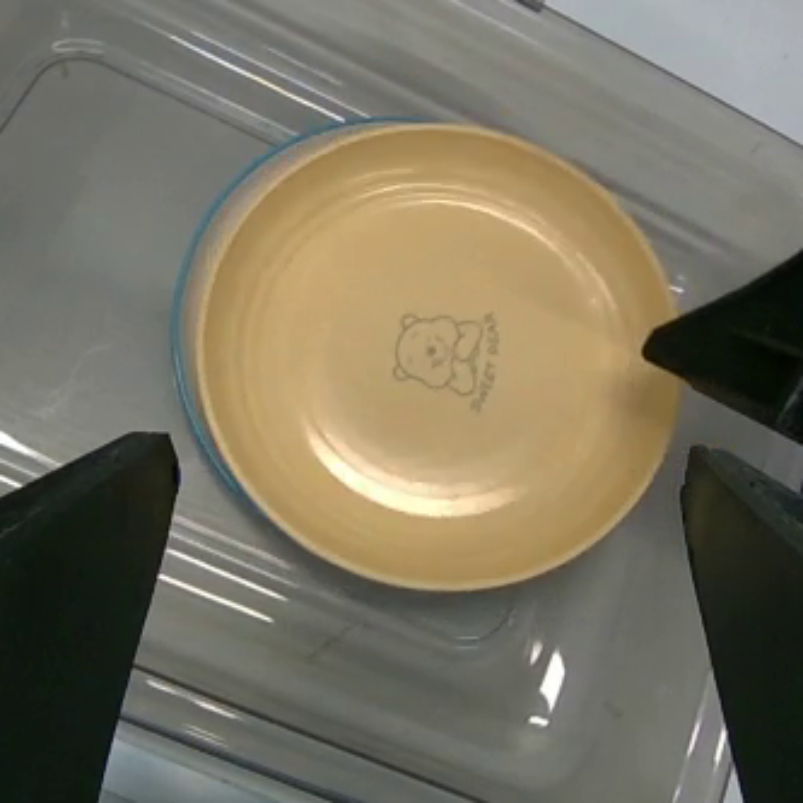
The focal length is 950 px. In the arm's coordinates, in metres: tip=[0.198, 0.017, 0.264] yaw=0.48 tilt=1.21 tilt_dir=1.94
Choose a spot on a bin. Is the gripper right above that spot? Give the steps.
Bin: pixel (3, 179)
Where the gripper would land: (270, 583)
Error right in the picture ≈ -0.124 m
Error up in the picture ≈ 0.163 m
Picture right, in the arm's axes = (cos(yaw), sin(yaw)) = (cos(0.48), sin(0.48)) = (0.887, 0.462)
Picture up, in the arm's axes = (-sin(yaw), cos(yaw)) = (-0.462, 0.887)
Move = error right * picture right + error up * picture up = -0.124 * (0.887, 0.462) + 0.163 * (-0.462, 0.887) = (-0.185, 0.087) m
Goal = tip + move = (0.198, 0.017) + (-0.185, 0.087) = (0.013, 0.104) m
Distance to move = sqrt((-0.185)^2 + 0.087^2) = 0.204 m
Lined up (within 0.02 m)? 0.204 >= 0.02, so no
